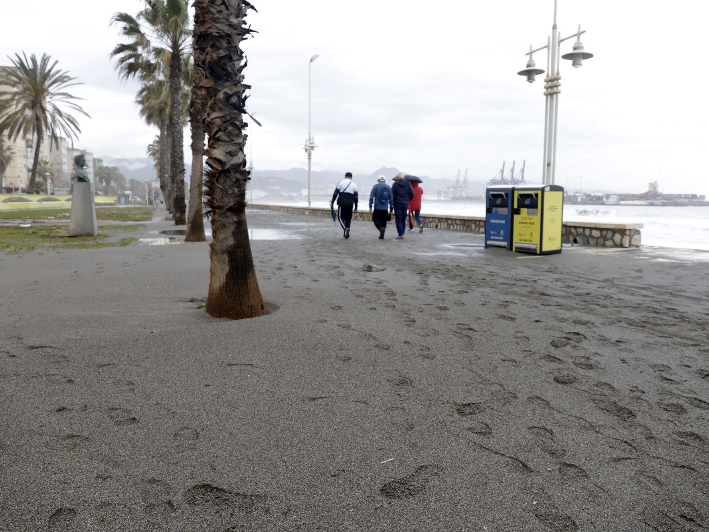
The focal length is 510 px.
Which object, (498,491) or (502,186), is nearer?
(498,491)

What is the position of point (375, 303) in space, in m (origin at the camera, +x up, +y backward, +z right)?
(-0.40, -5.48, 0.22)

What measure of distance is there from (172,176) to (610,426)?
17.4 metres

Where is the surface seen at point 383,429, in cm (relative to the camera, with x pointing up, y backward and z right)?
(-84, -262, 15)

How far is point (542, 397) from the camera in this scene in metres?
3.01

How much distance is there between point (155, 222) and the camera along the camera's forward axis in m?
21.7

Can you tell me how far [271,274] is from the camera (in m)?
7.39

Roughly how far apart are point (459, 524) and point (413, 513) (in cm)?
17

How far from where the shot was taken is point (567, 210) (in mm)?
69787

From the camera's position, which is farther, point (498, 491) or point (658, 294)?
point (658, 294)

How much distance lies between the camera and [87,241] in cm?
1248

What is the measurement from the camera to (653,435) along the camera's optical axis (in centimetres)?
257

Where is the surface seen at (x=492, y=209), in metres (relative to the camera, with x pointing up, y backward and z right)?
(1.28, -11.54, 3.14)

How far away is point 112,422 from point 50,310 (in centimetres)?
293

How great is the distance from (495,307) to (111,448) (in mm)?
3998

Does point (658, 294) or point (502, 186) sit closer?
point (658, 294)

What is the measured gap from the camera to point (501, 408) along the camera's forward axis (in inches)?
113

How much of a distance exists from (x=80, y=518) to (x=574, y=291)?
590 centimetres

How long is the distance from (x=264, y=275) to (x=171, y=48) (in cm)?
1296

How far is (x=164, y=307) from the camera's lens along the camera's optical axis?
521 cm

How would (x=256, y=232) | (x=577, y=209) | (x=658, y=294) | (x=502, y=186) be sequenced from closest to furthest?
(x=658, y=294)
(x=502, y=186)
(x=256, y=232)
(x=577, y=209)

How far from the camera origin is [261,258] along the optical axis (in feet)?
30.4

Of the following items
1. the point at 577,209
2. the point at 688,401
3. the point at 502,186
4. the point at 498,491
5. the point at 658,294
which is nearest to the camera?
the point at 498,491
